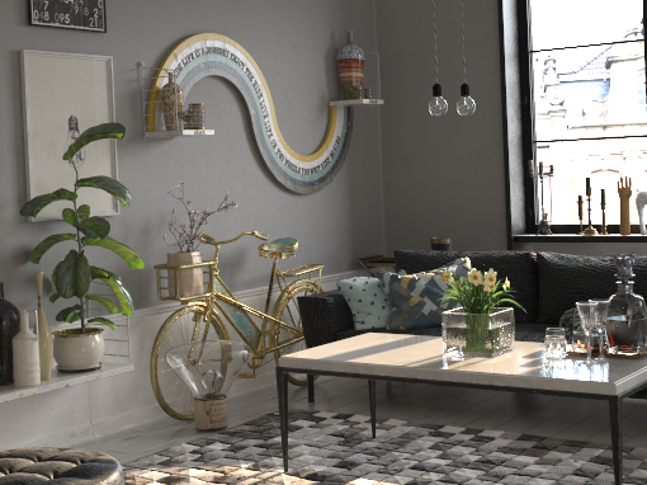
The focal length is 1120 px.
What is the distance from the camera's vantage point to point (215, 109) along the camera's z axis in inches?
249

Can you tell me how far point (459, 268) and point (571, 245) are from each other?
1479 millimetres

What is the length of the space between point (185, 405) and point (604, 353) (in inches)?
99.1

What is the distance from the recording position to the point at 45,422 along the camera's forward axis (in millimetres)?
5297

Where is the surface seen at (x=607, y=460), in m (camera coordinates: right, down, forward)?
(1.18, 0.90, 4.77)

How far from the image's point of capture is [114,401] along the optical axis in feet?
18.6

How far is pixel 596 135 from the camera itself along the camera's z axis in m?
38.9

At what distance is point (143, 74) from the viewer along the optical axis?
5.84 meters

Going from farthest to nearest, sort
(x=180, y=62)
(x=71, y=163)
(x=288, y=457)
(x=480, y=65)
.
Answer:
(x=480, y=65) > (x=180, y=62) > (x=71, y=163) > (x=288, y=457)

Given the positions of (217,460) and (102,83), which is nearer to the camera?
(217,460)

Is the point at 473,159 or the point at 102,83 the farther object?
the point at 473,159

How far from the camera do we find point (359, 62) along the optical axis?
284 inches

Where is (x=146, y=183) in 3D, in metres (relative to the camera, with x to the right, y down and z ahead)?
(-0.93, -0.31, 5.86)

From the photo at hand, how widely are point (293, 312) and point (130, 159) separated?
168cm

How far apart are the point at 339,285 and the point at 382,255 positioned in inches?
58.7

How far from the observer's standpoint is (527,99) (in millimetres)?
7343

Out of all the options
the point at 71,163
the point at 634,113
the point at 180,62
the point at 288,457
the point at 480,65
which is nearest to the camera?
the point at 288,457

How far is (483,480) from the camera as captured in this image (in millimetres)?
4539

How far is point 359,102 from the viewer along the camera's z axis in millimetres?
7113

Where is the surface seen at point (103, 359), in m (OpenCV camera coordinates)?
(-1.10, 0.59, 5.61)

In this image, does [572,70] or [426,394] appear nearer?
[426,394]

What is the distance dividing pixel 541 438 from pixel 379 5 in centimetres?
362

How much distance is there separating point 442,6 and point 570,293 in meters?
2.46
